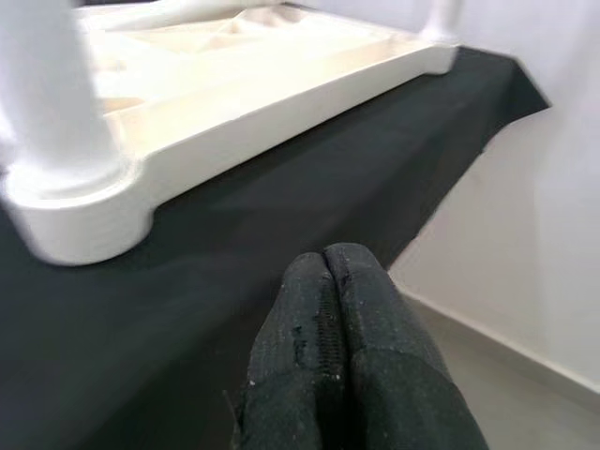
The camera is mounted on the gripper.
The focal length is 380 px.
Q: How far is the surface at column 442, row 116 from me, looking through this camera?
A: about 39.8 cm
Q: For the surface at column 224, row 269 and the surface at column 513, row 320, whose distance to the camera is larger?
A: the surface at column 513, row 320
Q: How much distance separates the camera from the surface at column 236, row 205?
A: about 24.5 cm
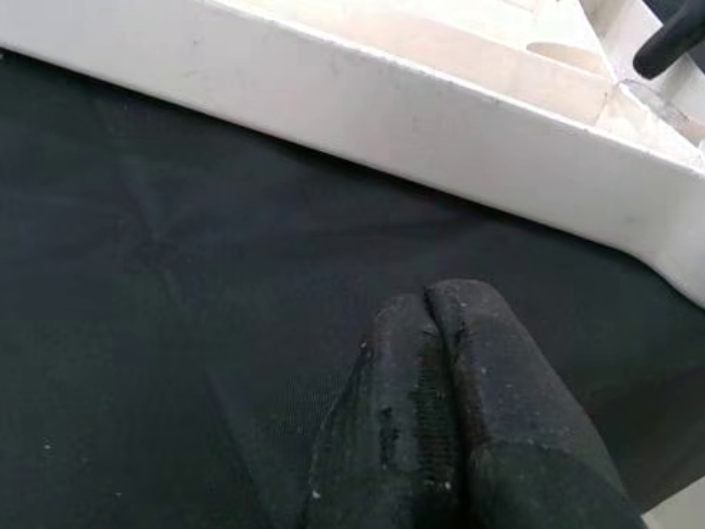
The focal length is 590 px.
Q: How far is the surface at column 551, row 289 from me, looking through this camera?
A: about 15.6 cm
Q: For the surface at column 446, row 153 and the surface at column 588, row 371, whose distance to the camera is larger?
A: the surface at column 446, row 153
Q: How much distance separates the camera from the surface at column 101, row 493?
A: about 11.4 cm
